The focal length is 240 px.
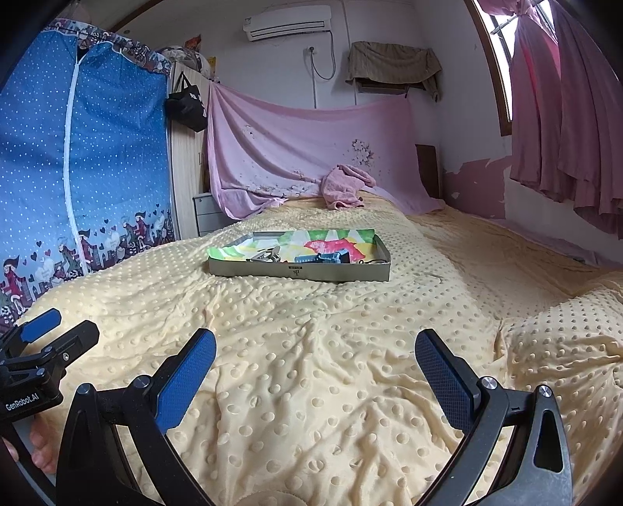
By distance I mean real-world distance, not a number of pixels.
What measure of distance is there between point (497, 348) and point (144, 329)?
1.499 feet

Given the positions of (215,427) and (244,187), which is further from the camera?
(244,187)

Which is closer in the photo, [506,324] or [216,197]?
[506,324]

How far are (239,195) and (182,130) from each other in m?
0.66

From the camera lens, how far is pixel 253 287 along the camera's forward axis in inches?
14.71

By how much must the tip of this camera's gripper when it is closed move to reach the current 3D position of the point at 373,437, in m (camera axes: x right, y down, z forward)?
(0.044, 0.095, 0.012)

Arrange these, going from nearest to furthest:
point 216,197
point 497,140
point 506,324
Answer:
1. point 506,324
2. point 497,140
3. point 216,197

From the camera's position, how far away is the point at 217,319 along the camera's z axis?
0.30 m

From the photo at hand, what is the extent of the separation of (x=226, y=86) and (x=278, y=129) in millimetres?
736

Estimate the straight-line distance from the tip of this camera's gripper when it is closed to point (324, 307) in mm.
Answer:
190

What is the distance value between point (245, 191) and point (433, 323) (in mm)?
1471

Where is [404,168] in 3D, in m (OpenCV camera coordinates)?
(0.719, -0.740, 1.688)

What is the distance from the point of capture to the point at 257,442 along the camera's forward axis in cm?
13.1

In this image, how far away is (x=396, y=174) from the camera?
170.1 cm

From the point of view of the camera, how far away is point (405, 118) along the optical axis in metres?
1.61

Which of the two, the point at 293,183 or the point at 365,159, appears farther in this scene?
the point at 365,159

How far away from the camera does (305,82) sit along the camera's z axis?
1608mm

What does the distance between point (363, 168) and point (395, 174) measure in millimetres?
257

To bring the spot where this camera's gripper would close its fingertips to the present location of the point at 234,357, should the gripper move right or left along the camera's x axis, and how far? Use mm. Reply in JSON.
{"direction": "left", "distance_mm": 83}

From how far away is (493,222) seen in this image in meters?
0.95

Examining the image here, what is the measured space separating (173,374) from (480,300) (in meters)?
0.54

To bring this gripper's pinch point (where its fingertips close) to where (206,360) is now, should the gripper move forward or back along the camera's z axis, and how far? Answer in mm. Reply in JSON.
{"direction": "back", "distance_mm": 30}

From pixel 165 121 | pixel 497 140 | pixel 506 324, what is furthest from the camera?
pixel 165 121

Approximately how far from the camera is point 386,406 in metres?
0.17

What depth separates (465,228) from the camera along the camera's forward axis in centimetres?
99.1

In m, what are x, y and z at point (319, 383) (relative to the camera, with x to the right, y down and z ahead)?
(0.006, 0.107, 0.193)

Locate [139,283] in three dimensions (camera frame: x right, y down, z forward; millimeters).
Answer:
(-316, 38, 351)
